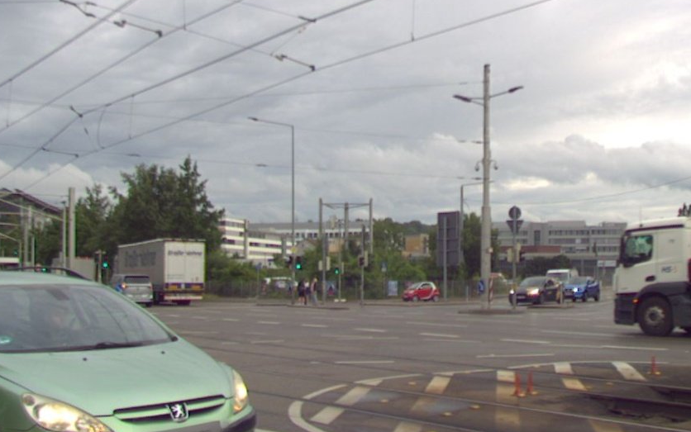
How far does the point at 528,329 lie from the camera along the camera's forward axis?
26100 millimetres

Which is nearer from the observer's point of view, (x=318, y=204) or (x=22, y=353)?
(x=22, y=353)

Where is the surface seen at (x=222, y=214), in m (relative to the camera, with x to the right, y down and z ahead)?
(-11.07, -0.13, 76.04)

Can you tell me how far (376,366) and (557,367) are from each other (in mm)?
3342

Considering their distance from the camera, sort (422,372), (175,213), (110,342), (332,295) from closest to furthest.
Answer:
(110,342), (422,372), (332,295), (175,213)

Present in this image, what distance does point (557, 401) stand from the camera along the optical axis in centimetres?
1015

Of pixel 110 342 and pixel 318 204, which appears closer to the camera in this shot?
pixel 110 342

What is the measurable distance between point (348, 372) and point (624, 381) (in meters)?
4.47

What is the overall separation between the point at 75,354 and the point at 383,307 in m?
49.0

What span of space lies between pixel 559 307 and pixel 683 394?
31972mm

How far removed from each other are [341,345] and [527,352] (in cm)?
458

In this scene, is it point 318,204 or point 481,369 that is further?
point 318,204

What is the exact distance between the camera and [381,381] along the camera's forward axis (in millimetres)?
12441

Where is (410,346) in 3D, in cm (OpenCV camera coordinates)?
(156, 303, 1952)

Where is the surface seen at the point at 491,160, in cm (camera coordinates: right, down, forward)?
(644, -236, 3620)

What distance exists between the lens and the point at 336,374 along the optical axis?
13510 millimetres

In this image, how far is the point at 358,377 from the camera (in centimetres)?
1312

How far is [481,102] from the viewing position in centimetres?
3658

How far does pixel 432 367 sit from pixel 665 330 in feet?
29.4

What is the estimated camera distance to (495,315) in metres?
34.4

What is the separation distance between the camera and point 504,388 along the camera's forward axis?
11.4 m

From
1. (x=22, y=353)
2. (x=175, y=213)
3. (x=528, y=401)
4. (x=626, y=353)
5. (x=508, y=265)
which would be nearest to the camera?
(x=22, y=353)

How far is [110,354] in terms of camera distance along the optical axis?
642 cm
